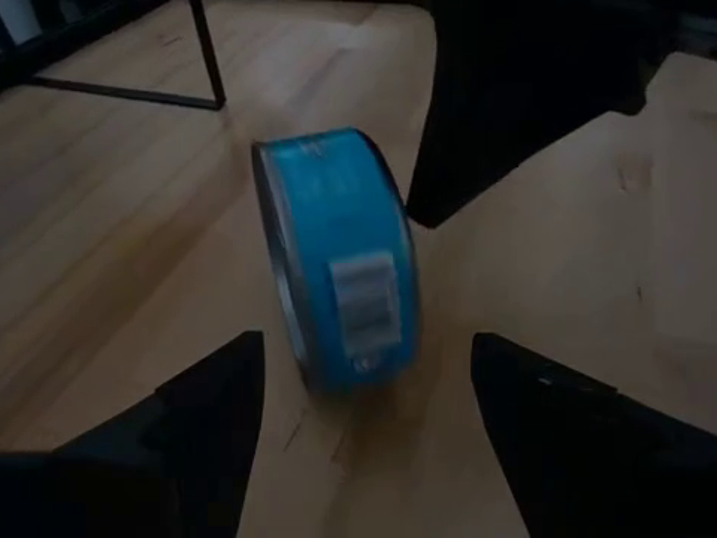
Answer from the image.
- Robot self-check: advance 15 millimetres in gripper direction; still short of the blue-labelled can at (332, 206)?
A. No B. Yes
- B
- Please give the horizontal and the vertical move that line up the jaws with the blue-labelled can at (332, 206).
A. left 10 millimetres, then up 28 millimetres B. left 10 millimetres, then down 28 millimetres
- A
